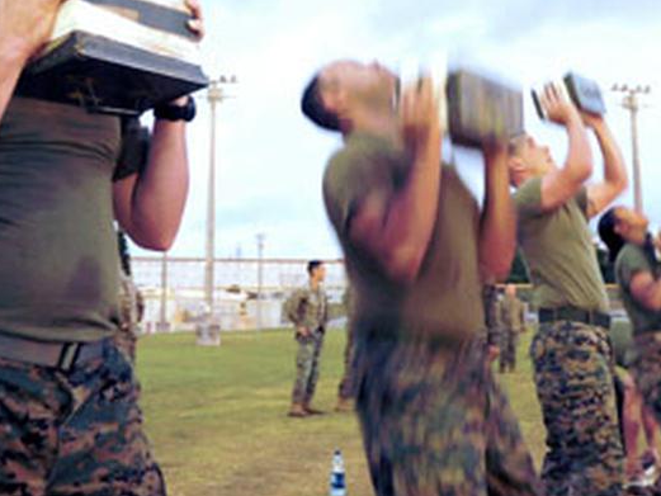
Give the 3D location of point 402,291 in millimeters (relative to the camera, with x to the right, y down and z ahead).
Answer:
(221, 132, 2782)

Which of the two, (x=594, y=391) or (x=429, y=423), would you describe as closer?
(x=429, y=423)

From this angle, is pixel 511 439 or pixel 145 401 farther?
pixel 145 401

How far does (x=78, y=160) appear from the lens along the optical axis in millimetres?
2347

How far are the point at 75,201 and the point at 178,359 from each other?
21624 mm

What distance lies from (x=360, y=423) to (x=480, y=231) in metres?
0.74

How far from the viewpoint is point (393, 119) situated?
115 inches

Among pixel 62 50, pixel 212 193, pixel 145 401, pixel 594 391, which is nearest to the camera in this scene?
pixel 62 50

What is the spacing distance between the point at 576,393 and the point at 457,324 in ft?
7.20

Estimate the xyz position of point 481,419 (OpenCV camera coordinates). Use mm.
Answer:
(455, 516, 2734)

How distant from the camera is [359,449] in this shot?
9558mm

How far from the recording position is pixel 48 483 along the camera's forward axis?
87.8 inches

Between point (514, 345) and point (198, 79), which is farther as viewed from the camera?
point (514, 345)

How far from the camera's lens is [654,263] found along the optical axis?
6300 mm

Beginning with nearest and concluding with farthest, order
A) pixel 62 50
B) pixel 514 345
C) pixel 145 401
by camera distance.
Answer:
1. pixel 62 50
2. pixel 145 401
3. pixel 514 345

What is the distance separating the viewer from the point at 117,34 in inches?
80.5

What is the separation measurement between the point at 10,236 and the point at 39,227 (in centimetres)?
7

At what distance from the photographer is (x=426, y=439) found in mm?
2642

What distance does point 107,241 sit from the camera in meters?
2.40

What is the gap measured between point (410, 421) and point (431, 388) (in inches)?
4.5

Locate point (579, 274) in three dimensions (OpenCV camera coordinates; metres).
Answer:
(1.36, 0.15, 4.91)

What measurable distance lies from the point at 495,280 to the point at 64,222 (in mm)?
1586

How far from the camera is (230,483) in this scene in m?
7.86
